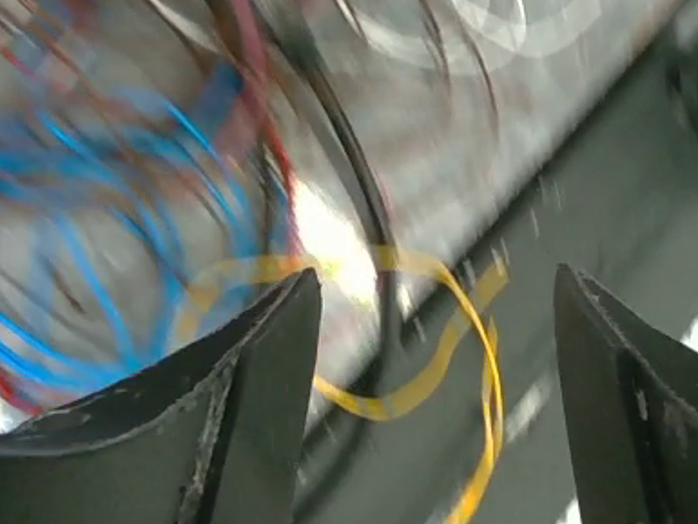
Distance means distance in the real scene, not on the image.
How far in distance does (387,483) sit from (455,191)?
0.398 ft

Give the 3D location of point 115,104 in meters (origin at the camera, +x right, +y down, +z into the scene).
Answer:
(-0.078, -0.054, 0.247)

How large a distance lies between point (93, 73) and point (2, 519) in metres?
0.217

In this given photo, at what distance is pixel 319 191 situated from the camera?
277mm

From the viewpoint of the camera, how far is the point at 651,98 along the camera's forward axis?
12.83 inches

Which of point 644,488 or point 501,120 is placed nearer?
point 644,488

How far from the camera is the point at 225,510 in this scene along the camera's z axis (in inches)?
3.59

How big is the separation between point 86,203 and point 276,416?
0.161 meters

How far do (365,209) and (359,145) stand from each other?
25 mm

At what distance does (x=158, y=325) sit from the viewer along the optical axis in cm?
25.9

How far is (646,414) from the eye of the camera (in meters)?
0.081

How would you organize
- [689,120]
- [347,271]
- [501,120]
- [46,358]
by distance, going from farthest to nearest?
[689,120]
[501,120]
[347,271]
[46,358]

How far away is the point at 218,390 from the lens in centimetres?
9.0

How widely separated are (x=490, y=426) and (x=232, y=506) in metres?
0.228

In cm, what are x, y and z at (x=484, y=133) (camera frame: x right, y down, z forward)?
(5.9, -5.6, 30.1)

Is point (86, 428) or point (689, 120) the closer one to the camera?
point (86, 428)

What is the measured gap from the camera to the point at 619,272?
32.4 centimetres

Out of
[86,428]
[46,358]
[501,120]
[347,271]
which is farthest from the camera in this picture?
[501,120]

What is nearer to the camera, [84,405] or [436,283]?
[84,405]

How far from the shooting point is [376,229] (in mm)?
284

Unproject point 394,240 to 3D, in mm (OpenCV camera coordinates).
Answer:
(19, -9, 289)

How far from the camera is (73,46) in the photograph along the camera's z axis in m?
0.242

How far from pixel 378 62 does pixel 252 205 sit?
77 mm
